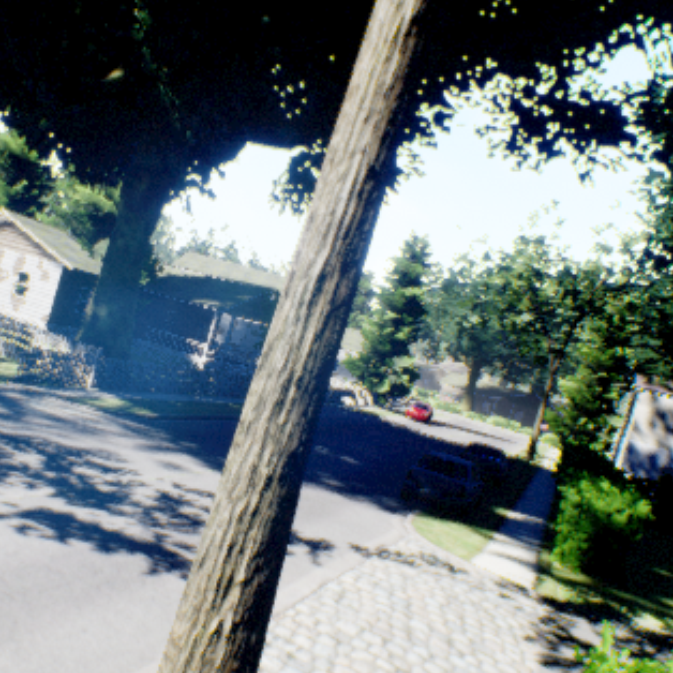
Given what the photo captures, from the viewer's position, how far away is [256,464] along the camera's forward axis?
5832 millimetres

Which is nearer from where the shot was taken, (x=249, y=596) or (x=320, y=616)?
(x=249, y=596)

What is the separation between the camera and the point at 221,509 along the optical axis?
5.88m

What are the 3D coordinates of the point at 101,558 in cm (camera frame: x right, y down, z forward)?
(-344, 324, 960)

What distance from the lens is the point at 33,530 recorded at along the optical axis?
9.72 meters

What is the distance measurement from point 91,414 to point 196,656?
15323 mm

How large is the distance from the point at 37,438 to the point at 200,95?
459 inches

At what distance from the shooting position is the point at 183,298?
1760 inches

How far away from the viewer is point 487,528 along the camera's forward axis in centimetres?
2128

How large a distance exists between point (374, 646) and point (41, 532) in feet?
16.5

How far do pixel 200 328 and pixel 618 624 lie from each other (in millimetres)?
44065

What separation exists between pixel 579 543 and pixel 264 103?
16.1 meters

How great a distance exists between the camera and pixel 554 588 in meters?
16.8

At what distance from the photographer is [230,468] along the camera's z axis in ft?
19.5

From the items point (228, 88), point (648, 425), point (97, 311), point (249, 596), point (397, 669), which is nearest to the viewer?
point (249, 596)

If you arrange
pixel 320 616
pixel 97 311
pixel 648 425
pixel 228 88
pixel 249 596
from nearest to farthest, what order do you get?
1. pixel 249 596
2. pixel 320 616
3. pixel 228 88
4. pixel 97 311
5. pixel 648 425

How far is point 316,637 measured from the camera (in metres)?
9.51

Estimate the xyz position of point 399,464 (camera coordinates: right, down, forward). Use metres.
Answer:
(2.38, 5.37, 30.32)

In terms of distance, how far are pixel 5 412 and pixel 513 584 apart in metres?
12.6

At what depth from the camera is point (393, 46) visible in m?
6.19

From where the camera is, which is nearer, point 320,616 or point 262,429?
point 262,429

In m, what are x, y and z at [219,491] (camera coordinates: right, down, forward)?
(-1.05, 1.36, 5.94)

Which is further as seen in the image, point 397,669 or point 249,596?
point 397,669
